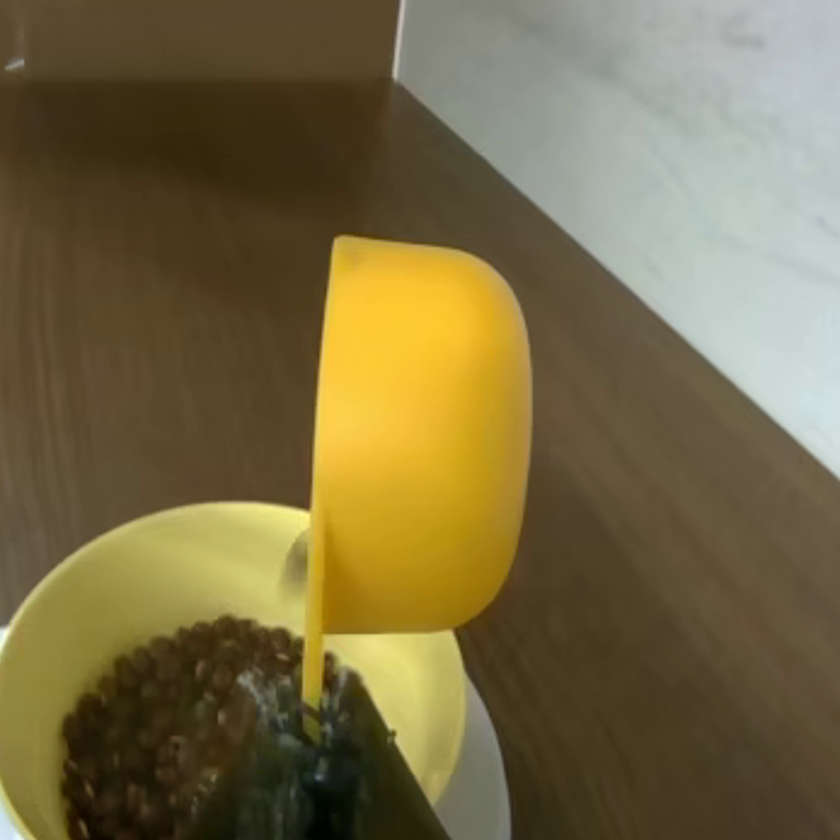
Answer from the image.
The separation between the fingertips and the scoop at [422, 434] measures 37mm.
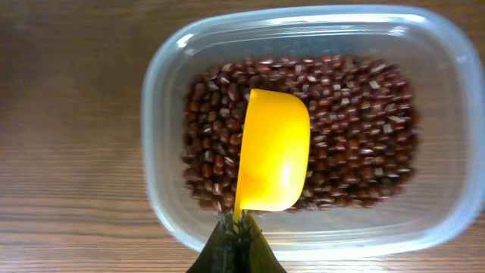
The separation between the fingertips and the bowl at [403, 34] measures 128mm.
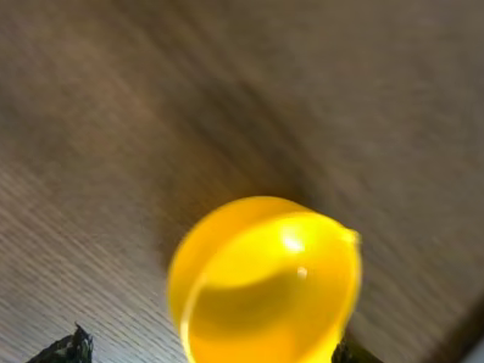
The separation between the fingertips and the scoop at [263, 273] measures 65mm.
